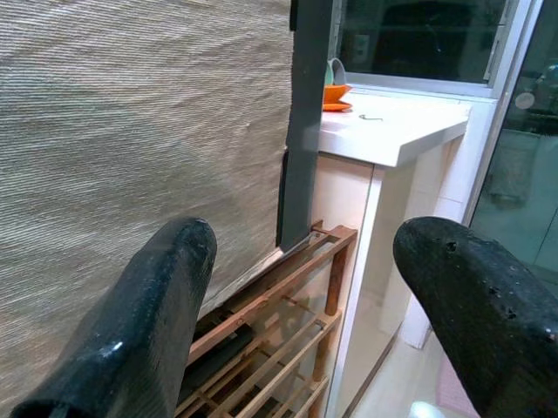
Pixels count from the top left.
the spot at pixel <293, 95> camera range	395 mm
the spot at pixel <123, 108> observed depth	230 mm
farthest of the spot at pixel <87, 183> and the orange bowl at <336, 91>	The orange bowl at <336, 91>
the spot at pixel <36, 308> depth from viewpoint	220 mm
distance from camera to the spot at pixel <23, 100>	188 mm
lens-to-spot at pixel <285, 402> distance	693 mm
